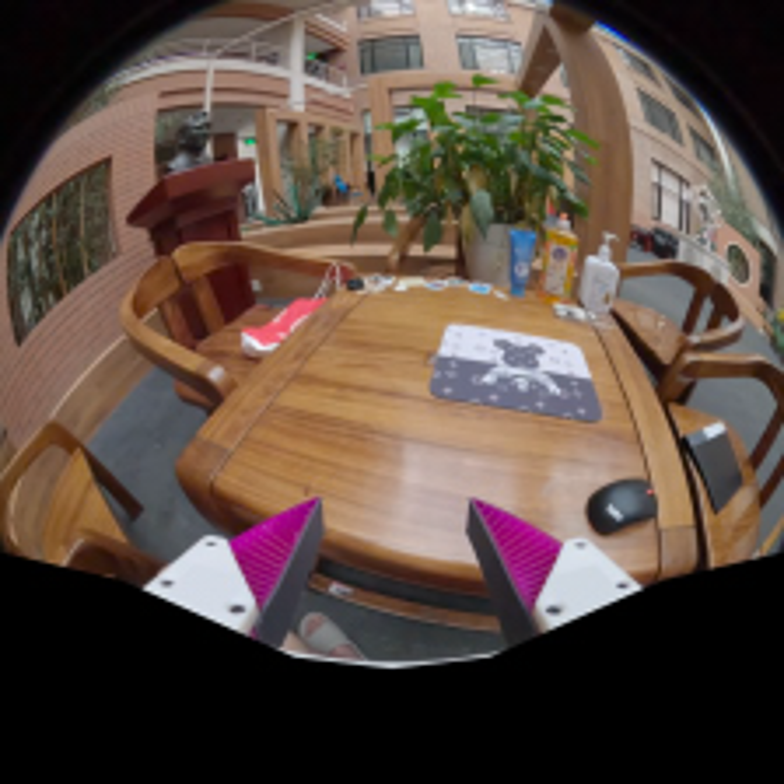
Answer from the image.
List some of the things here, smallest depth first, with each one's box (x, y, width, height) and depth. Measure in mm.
1. black computer mouse: [584, 480, 74, 56], 228 mm
2. gray mouse pad: [430, 326, 172, 94], 453 mm
3. orange bottle: [539, 214, 39, 90], 541 mm
4. white pump bottle: [578, 231, 42, 84], 548 mm
5. blue tube: [508, 228, 28, 70], 589 mm
6. red and white bag: [242, 298, 84, 59], 767 mm
7. wooden chair: [119, 242, 213, 171], 987 mm
8. wooden podium: [126, 161, 130, 185], 1108 mm
9. wooden chair: [385, 217, 84, 59], 1115 mm

